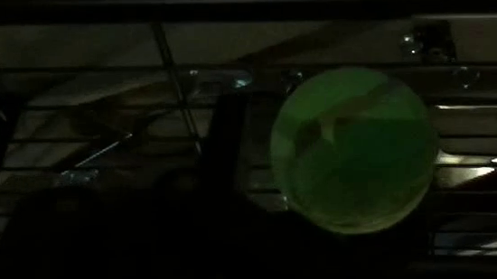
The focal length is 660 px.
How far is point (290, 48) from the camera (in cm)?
46.7
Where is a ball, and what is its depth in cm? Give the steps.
Position in the image: (354, 151)
Endpoints: (273, 124), (433, 177)
Apparent span = √((433 - 273)² + (177 - 124)²) = 169 px
Real span ≈ 6.0 cm
Depth = focal length · real span / apparent span = 660 · 6.0 / 169 = 23.4 cm
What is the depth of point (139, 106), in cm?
52.8
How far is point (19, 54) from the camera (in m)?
0.484
